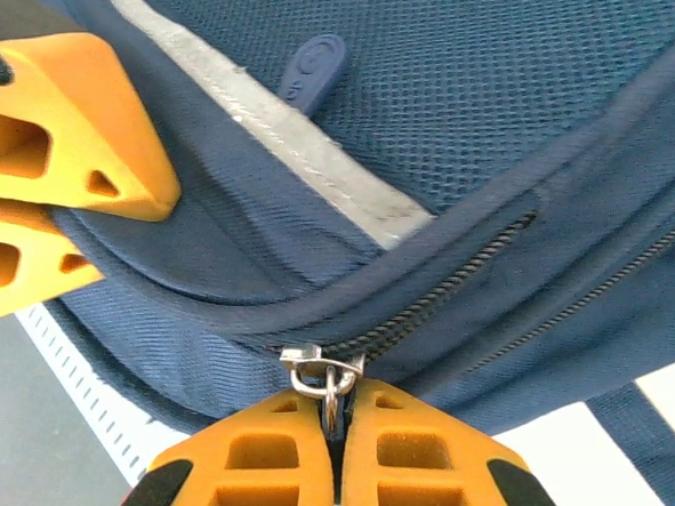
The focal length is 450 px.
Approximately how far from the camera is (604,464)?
211mm

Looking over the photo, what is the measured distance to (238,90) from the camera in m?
0.099

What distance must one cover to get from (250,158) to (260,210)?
12 millimetres

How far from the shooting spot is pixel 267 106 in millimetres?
94

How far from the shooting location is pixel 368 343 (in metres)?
0.080

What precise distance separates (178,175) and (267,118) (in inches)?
0.98

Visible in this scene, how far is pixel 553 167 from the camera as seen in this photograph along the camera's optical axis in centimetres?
7.4

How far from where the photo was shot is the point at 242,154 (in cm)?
9.2

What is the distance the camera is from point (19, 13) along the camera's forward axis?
83 millimetres

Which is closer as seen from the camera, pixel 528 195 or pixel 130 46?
pixel 528 195

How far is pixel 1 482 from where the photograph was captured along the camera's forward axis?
1.358 ft

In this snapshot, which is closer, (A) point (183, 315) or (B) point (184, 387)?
(A) point (183, 315)

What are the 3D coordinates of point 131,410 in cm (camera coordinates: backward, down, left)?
(-33.9, 11.9, 15.5)

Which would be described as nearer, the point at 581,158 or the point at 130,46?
the point at 581,158

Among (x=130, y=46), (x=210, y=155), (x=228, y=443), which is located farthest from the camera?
(x=130, y=46)

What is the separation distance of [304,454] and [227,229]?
4.6cm

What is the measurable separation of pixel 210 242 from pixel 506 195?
0.182 ft

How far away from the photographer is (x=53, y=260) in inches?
3.37

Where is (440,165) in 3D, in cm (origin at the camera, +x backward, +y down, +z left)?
(-8.1, -1.6, -1.8)

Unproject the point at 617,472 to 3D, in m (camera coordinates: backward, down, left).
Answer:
(-0.209, 0.102, -0.130)

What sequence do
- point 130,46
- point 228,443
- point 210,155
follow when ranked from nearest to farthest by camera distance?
point 228,443 < point 210,155 < point 130,46

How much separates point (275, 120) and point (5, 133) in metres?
0.047
